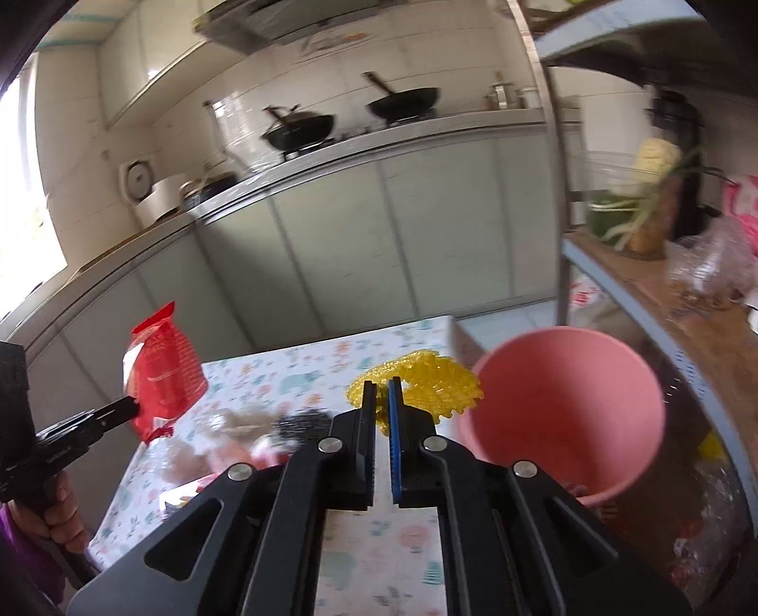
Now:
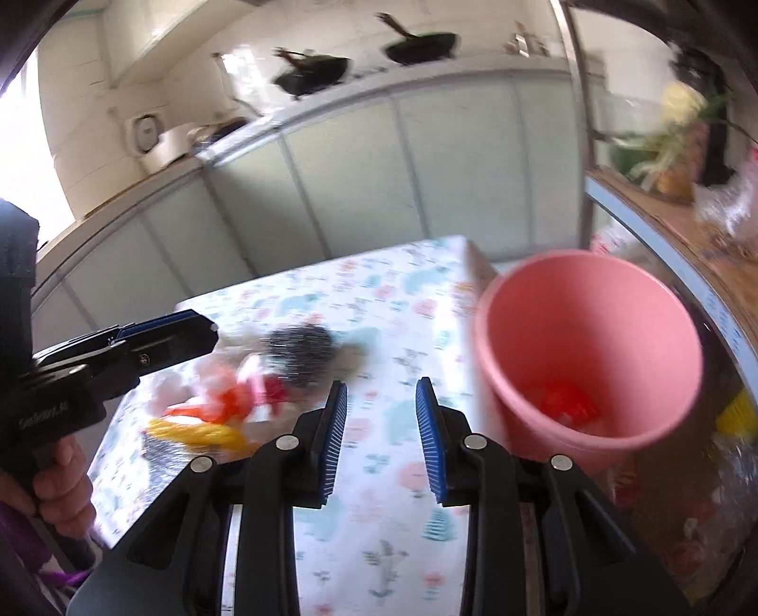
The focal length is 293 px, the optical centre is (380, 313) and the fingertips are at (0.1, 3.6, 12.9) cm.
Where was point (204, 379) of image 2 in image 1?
[220, 453]
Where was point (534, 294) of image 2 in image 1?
[513, 367]
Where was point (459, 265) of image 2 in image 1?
[444, 347]
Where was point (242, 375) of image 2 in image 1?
[255, 452]
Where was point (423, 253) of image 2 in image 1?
[411, 335]
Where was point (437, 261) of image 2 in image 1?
[424, 343]
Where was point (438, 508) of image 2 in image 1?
[433, 559]
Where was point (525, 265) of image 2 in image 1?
[505, 342]
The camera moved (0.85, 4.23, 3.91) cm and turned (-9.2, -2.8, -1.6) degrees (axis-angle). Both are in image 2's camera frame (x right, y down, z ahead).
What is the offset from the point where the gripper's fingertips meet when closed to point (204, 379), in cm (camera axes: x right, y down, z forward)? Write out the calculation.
Match in image 1: (220, 453)
Lens distortion: too large to triangulate
Depth ~ 21.0 cm
Right of the camera ~ -14.8 cm
Down from the camera ~ 5.5 cm
Offset = (right, down, depth) - fingertips = (-14.8, 5.5, 21.0) - (0.1, 3.6, 12.9) = (-14.9, 1.9, 8.1) cm
Between the fingers? no
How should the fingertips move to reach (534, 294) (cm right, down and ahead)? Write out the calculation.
Match in image 1: (513, 367)
Lens distortion: too large to triangulate
Depth ~ 29.0 cm
Right of the camera ~ 17.0 cm
Down from the camera ~ -2.2 cm
Offset = (right, down, depth) - fingertips = (17.0, -2.2, 29.0) - (0.1, 3.6, 12.9) = (16.9, -5.8, 16.1) cm
Between the fingers? no
